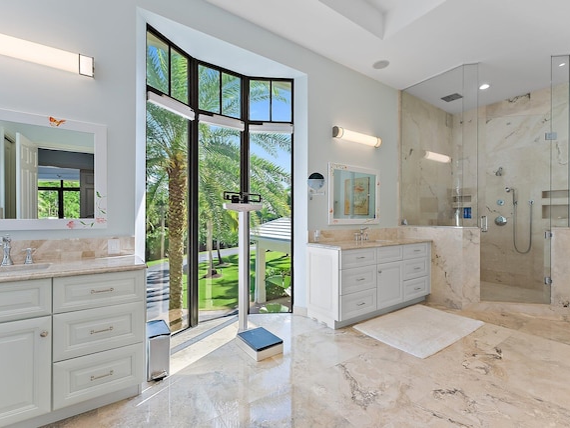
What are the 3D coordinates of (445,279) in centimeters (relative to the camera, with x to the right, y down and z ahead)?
(208, 85, 372)

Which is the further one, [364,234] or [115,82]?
[364,234]

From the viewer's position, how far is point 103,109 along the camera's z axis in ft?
6.97

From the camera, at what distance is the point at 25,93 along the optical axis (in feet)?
6.16

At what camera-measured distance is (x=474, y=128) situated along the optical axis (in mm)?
3974

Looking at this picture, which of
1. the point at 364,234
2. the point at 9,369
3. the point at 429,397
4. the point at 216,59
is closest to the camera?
the point at 9,369

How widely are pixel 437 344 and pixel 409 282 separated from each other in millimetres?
1036

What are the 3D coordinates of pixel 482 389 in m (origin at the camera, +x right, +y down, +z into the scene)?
(1.32, 1.17, 1.93)

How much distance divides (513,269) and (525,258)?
0.73 feet

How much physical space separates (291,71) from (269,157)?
0.99m

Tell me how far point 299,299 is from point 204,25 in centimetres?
294

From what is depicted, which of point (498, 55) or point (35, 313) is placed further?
point (498, 55)

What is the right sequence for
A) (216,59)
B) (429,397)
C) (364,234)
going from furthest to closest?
(364,234) > (216,59) > (429,397)

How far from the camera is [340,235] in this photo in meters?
3.61

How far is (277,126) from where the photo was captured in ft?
11.1

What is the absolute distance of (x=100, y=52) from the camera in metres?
2.12

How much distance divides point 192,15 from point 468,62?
326 centimetres

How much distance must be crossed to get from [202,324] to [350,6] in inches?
137

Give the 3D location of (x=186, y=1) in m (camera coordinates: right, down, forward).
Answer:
(-0.85, -1.82, 2.49)

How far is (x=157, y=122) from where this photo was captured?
8.74 feet

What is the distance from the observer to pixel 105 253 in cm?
213

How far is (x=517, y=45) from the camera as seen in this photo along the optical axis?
10.5 ft

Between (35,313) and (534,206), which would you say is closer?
(35,313)
